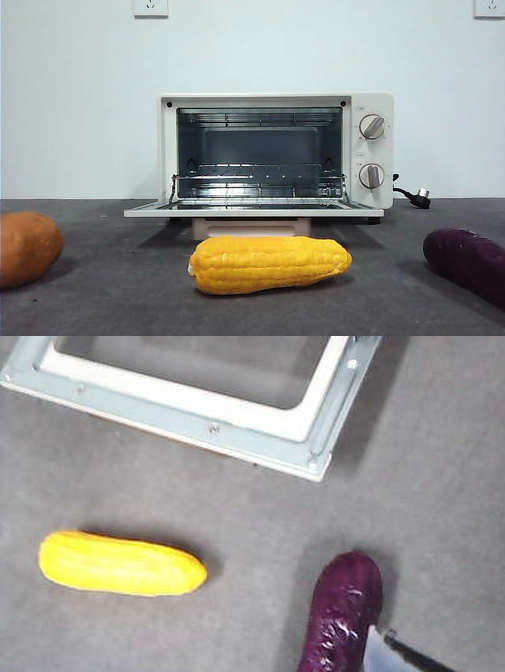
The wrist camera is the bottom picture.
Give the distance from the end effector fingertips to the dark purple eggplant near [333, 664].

24.7 centimetres

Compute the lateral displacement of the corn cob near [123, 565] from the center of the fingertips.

Left 4.1 centimetres

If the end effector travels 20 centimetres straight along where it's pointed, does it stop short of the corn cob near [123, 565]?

Yes

